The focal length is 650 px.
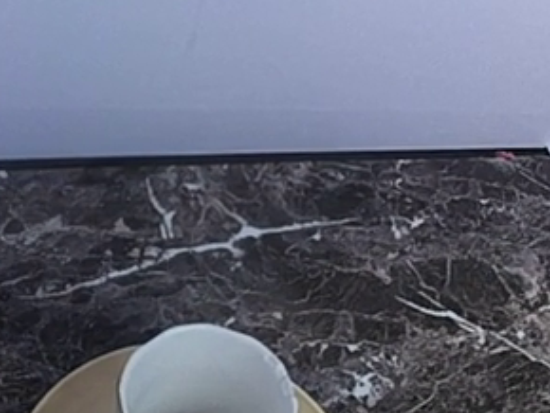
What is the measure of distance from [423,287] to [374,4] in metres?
0.247

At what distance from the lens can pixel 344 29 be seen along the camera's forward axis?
562 mm

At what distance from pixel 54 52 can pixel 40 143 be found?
93 mm

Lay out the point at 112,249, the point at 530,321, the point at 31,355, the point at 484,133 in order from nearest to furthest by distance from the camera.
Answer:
the point at 31,355 < the point at 112,249 < the point at 530,321 < the point at 484,133

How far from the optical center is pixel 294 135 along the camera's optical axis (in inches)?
24.93

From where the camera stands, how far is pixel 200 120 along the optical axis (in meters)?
0.584

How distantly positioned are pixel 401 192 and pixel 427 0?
18.2 centimetres

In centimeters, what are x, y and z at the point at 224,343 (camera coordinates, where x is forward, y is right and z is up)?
(31.6, -2.4, -6.8)

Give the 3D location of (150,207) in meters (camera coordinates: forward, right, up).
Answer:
(0.529, -0.102, -0.001)

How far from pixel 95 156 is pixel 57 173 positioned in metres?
0.052

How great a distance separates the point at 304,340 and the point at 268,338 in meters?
0.027

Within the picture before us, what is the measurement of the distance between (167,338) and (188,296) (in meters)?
0.164

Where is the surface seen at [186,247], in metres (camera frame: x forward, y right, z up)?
(0.507, -0.069, -0.032)

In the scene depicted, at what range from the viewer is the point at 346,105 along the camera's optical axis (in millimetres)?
627

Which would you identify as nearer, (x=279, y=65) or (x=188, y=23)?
(x=188, y=23)

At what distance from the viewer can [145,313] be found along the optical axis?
451 mm

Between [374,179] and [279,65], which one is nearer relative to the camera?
[279,65]

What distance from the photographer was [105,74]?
52.1cm

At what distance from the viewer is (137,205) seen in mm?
527

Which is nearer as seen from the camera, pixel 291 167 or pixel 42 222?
pixel 42 222

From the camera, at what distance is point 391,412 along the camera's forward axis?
43.8 centimetres

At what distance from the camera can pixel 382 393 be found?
17.64 inches

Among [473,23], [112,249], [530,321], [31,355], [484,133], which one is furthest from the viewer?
[484,133]
